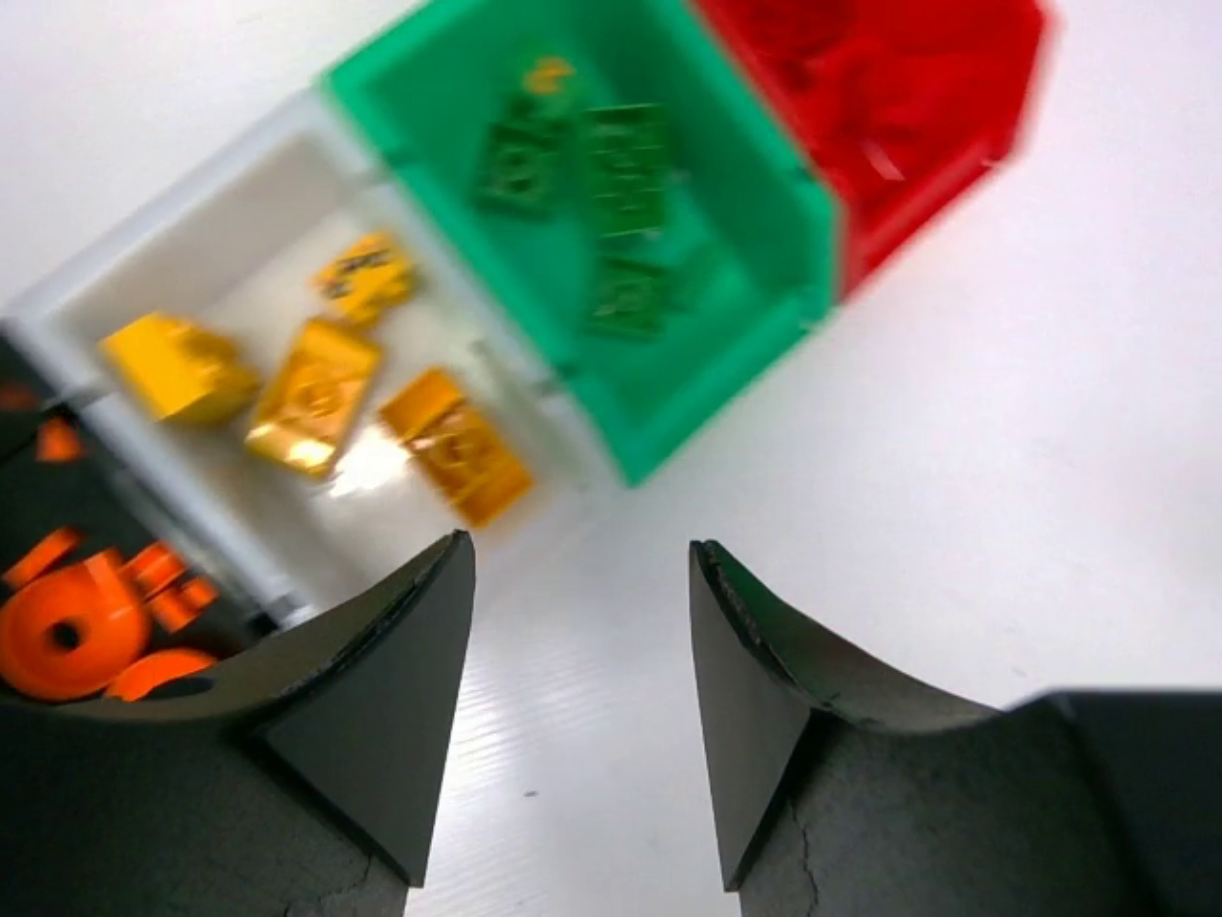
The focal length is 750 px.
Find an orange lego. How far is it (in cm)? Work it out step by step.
Pixel: (430, 415)
Opposite edges: (407, 387), (504, 507)
Size in pixels = sqrt((504 - 407)**2 + (507 - 387)**2) = 154 px
Real size ~ 6.2 cm
Distance = focal length * real size / size in pixels = 750 * 6.2 / 154 = 30.2 cm
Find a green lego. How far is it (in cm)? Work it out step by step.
Pixel: (625, 138)
Opposite edges: (622, 108), (634, 231)
Size in pixels = sqrt((634 - 622)**2 + (231 - 108)**2) = 124 px
Real size ~ 4.7 cm
Distance = focal length * real size / size in pixels = 750 * 4.7 / 124 = 28.4 cm
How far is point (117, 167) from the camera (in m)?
0.30
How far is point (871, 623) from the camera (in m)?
0.37
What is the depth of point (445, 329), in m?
0.32
